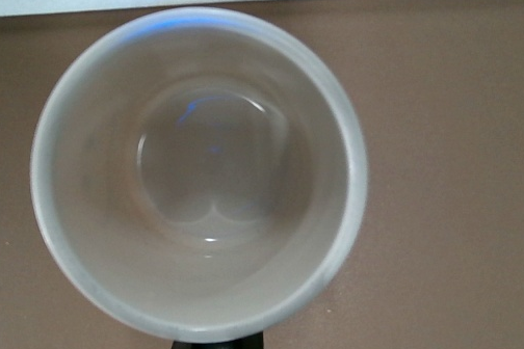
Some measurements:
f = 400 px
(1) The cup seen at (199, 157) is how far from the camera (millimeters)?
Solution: Roughly 185 millimeters.
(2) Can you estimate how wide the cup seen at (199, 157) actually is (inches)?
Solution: Maybe 3.9 inches.
